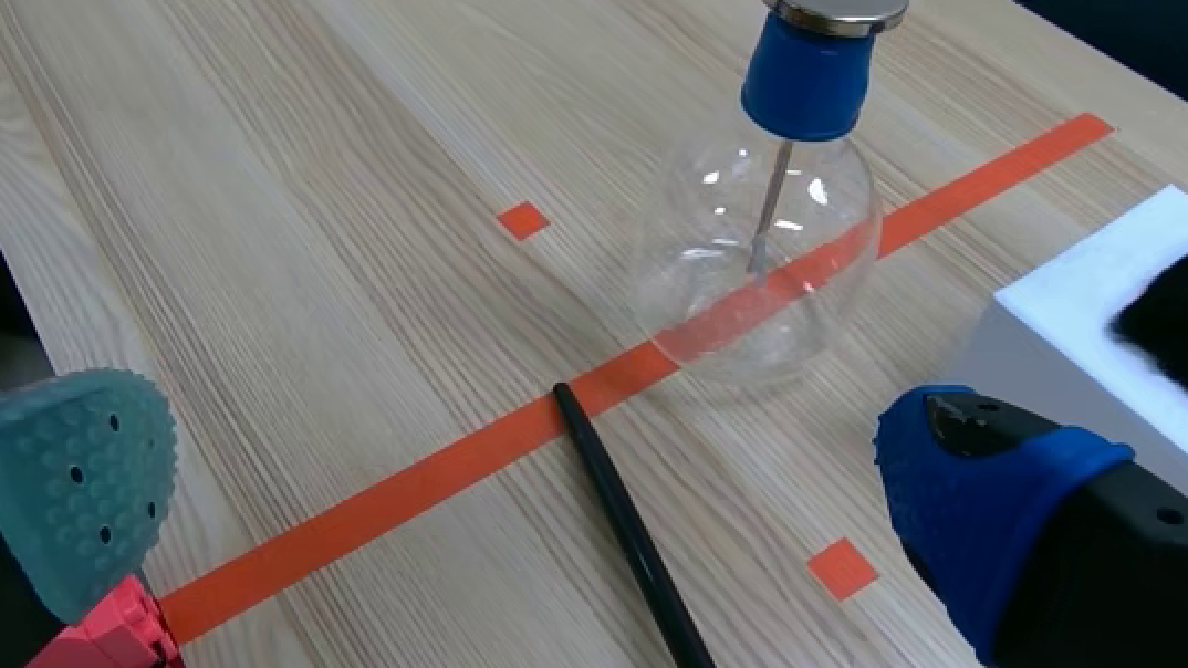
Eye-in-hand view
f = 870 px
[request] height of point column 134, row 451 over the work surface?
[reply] 199 millimetres
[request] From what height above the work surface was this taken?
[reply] 289 millimetres
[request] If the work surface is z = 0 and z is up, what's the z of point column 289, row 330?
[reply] 0 millimetres
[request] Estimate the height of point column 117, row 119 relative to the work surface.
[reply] 0 millimetres
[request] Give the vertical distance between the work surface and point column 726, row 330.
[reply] 36 millimetres
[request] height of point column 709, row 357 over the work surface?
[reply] 18 millimetres
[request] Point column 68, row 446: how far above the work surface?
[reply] 207 millimetres
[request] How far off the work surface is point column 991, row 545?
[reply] 208 millimetres
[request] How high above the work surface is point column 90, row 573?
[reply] 196 millimetres
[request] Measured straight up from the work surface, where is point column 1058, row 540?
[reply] 215 millimetres
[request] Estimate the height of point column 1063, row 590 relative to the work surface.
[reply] 213 millimetres
